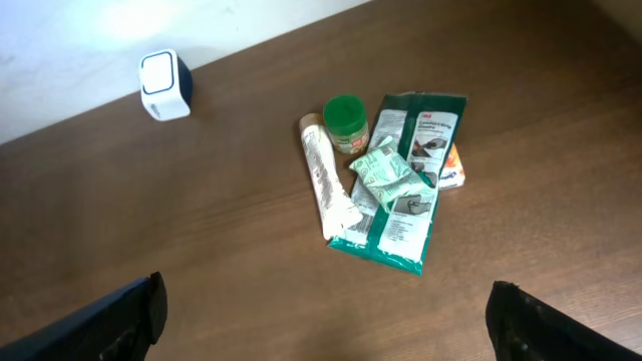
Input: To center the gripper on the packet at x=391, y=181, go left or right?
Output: Right
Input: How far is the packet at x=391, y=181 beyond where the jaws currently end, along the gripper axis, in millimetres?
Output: 373 mm
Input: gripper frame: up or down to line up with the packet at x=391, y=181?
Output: Down
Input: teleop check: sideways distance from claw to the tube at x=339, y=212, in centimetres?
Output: 2.9 cm to the right
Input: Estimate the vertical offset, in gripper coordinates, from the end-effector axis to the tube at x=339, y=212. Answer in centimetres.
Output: 17.6 cm down
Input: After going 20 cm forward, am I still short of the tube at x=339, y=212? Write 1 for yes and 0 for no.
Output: 1
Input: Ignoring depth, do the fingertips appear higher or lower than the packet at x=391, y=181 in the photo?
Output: Lower
